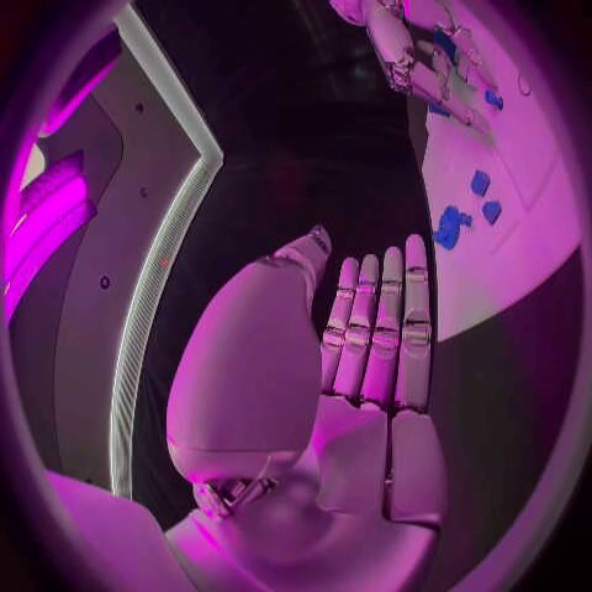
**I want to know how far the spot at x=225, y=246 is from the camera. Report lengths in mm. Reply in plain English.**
I'd estimate 952 millimetres.

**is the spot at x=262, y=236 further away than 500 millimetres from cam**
yes

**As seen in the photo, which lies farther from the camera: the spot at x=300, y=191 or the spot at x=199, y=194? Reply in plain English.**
I think the spot at x=199, y=194.

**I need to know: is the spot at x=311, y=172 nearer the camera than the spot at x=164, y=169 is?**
yes

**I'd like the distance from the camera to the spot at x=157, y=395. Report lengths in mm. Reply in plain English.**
It's roughly 844 millimetres from the lens.

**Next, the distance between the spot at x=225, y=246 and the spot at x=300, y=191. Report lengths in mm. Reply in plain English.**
The distance is about 518 millimetres.

